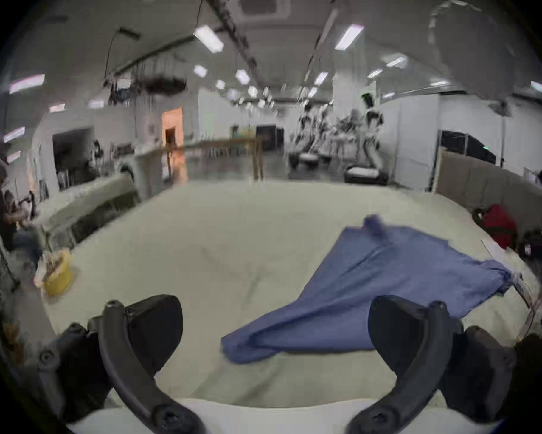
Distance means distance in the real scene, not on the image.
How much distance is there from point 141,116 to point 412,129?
29.330 ft

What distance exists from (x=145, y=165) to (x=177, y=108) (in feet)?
18.560

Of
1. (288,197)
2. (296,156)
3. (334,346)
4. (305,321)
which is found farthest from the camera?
(296,156)

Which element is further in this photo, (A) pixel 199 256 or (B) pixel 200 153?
(B) pixel 200 153

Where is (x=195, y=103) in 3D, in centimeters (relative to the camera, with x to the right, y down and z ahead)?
(-305.1, -451.0, 536.6)

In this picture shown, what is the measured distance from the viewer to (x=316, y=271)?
1.204ft

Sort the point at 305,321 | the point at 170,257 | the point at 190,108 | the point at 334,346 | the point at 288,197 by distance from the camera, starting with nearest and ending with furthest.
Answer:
the point at 334,346, the point at 305,321, the point at 170,257, the point at 288,197, the point at 190,108

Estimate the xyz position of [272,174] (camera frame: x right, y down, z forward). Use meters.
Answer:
(0.031, -0.981, 3.786)

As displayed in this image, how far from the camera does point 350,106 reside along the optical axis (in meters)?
4.515

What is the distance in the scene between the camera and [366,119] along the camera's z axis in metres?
1.951

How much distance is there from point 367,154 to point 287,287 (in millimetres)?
2643

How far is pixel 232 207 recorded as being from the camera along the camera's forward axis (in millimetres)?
755

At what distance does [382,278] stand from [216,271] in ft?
1.273

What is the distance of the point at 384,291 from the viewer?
0.282 metres

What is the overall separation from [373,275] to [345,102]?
6.218m

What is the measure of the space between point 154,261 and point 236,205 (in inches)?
17.52

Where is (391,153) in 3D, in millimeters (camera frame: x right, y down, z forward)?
(2513, -1327, 2808)

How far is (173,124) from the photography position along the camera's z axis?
585.4 cm

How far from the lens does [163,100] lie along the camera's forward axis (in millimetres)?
5296

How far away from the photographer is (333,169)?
4110mm

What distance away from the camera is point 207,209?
0.730m

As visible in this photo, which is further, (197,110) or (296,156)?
(197,110)
